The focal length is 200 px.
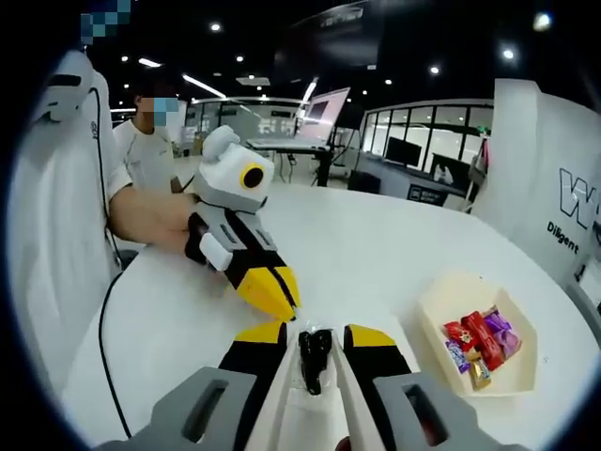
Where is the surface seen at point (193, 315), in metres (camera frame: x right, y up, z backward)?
(-0.116, -0.079, -0.159)

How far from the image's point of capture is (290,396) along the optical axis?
112mm

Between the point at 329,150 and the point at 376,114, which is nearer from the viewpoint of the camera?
the point at 329,150

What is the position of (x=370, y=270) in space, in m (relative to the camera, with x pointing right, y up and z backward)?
(0.084, -0.050, -0.275)

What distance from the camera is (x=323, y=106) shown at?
0.704 m

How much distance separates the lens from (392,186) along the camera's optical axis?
226.0cm

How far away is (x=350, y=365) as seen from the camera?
67 millimetres

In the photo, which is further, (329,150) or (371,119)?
(371,119)

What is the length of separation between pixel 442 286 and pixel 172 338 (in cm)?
31.6

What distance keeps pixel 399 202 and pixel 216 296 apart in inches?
25.51

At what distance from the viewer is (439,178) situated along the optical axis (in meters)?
1.956

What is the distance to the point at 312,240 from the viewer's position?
1.078ft

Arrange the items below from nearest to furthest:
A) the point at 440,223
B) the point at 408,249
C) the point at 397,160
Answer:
the point at 408,249 < the point at 440,223 < the point at 397,160

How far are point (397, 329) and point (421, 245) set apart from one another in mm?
247

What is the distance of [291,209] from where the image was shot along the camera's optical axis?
43.1 cm

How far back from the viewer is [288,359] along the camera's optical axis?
6.9cm

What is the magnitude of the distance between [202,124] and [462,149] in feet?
20.787

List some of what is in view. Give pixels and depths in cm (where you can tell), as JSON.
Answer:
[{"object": "black cable", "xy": [100, 322]}, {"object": "cream tray", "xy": [441, 300], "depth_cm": 21.5}]
